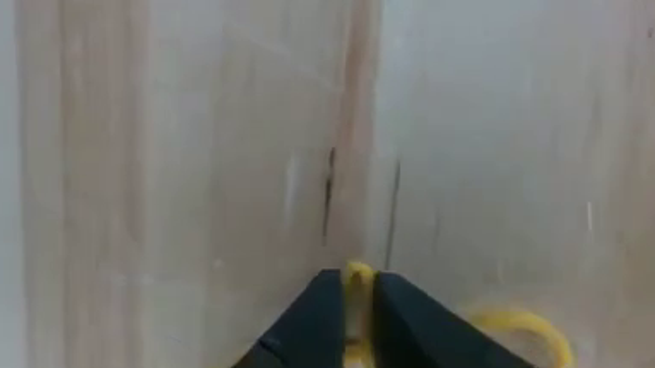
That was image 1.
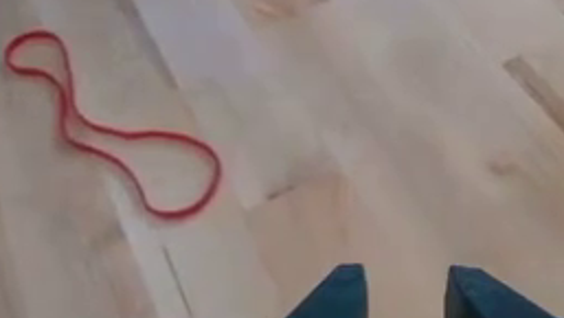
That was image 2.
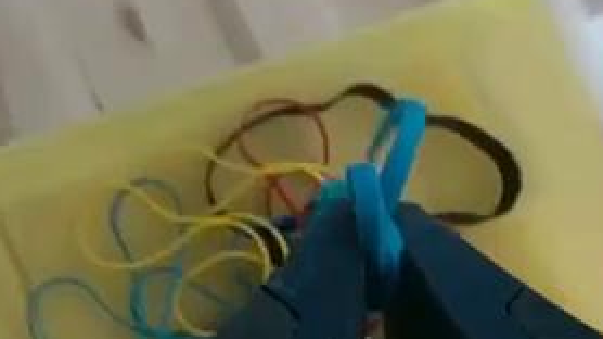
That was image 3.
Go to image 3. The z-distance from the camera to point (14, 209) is 287 mm.
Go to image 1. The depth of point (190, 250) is 98 mm.
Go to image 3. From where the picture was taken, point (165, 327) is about 289 mm away.
